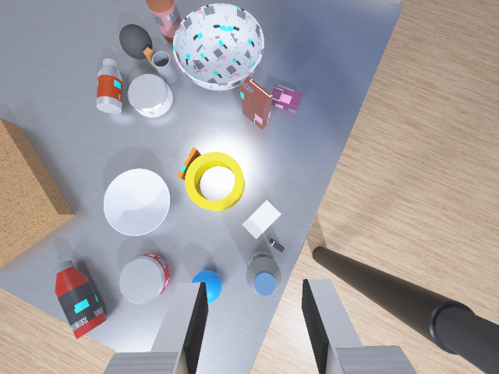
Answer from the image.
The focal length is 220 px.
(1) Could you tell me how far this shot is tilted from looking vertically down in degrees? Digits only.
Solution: 8
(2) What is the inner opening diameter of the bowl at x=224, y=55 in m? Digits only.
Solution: 0.17
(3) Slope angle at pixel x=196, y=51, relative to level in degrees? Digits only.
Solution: 49
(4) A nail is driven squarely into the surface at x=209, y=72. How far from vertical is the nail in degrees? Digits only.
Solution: 0
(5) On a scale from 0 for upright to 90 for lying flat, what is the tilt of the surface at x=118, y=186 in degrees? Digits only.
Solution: 24
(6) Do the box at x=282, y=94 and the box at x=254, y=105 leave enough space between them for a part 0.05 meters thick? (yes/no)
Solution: No.
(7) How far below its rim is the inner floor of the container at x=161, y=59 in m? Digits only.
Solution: 0.05
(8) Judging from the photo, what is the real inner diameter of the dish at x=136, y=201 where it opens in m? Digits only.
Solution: 0.12
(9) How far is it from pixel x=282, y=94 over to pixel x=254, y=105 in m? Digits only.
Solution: 0.09
